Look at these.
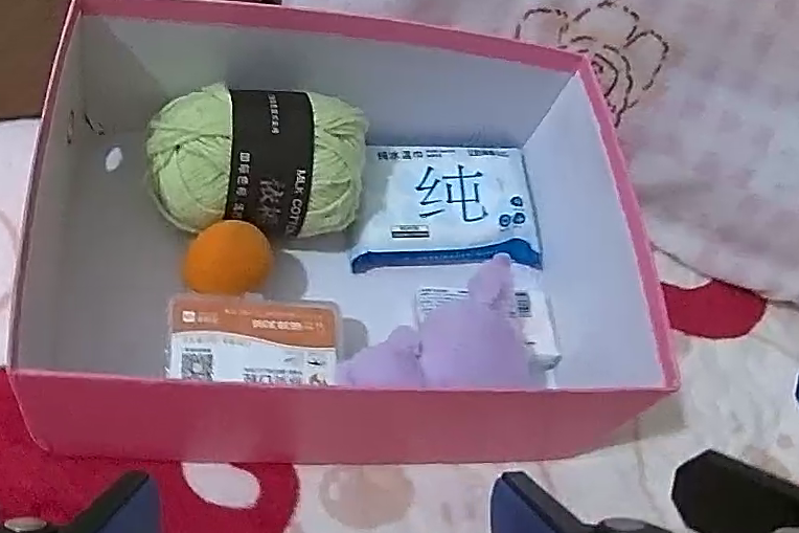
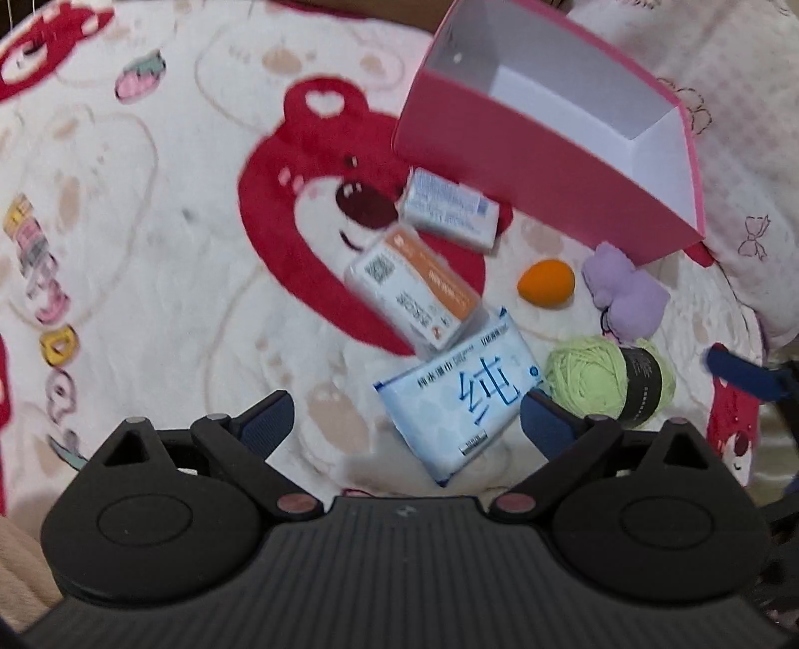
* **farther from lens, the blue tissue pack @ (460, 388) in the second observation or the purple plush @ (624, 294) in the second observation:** the purple plush
